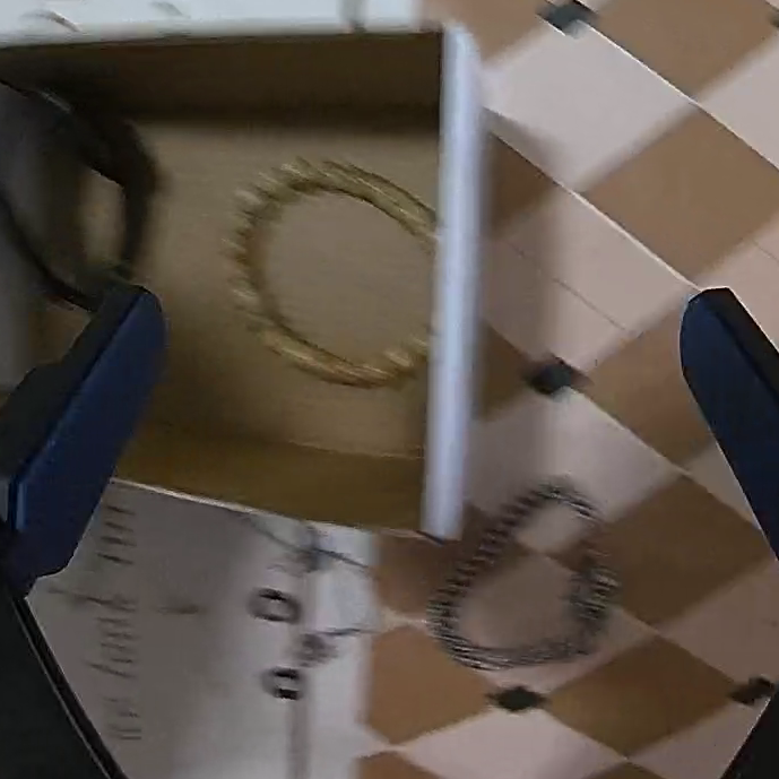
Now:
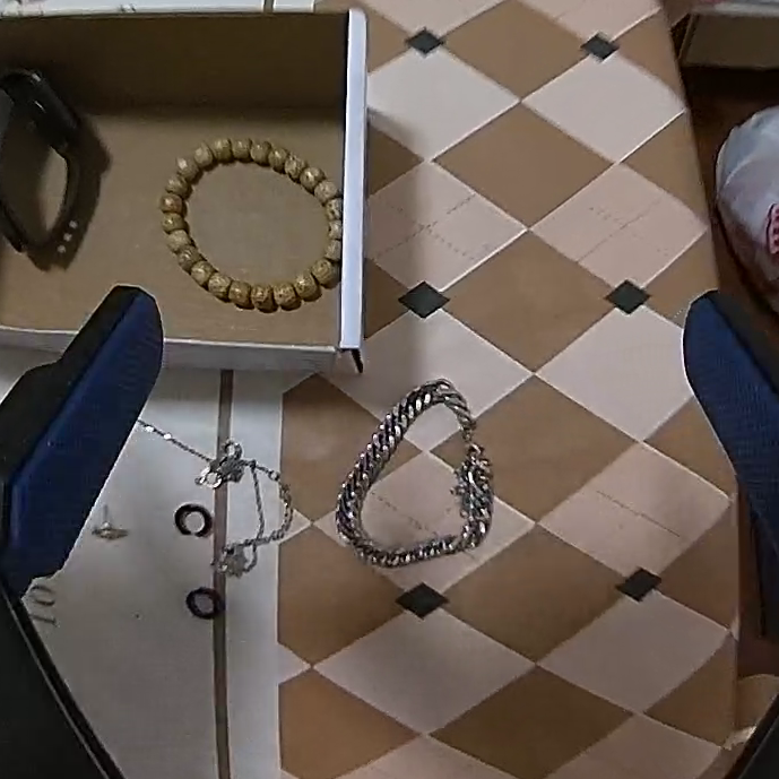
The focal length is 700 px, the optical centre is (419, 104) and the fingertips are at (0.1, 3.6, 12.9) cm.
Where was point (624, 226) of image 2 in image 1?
out of view
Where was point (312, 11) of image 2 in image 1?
[396, 25]
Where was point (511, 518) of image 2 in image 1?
[627, 624]
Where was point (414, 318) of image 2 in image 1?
[537, 398]
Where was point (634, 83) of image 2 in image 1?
out of view
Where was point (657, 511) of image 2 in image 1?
out of view
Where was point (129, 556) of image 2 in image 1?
[206, 631]
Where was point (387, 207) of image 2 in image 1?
[510, 252]
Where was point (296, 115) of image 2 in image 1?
[398, 125]
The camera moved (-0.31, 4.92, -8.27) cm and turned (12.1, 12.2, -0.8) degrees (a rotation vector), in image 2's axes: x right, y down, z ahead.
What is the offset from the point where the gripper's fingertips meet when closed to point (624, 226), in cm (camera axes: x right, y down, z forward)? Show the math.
Match in image 1: out of view, so can't triangulate
Depth ≈ 28.4 cm
Right of the camera ≈ 8.7 cm
Down from the camera ≈ 5.2 cm
From the fingertips = (right, down, depth) - fingertips = (8.7, 5.2, 28.4) - (0.1, 3.6, 12.9) = (8.6, 1.6, 15.5) cm
Would closing now pinch that exact spot? no
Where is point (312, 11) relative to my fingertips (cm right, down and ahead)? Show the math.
Match in image 1: (396, 25)
Lens distortion: small
Corrected for the turn = (396, 25) rotated by (-12.1, -12.2, 0.8) degrees = (243, 172)
Disparity in y = 172 - 11 = 161 px
Pixels from centre = 172 - 104 = 68 px
Depth = (focal length × move down - pixels from centre × move ahead) / disparity = (700 × 4.92 - 68 × (-8.27)) / 161 = (3444 - (-562.36)) / 161 = 4006.36 / 161 = 24.9 cm
Right of the camera = (x - centre x) × depth / focal length = (312 - 419) × 24.9 / 700 = -3.8 cm
Down from the camera = (y - centre y) × depth / focal length = (11 - 104) × 24.9 / 700 = -3.3 cm
From the fingertips = (right, down, depth) - fingertips = (-3.8, -3.3, 24.9) - (0.1, 3.6, 12.9) = (-3.9, -6.9, 12.0) cm
Would closing now pinch that exact spot? no
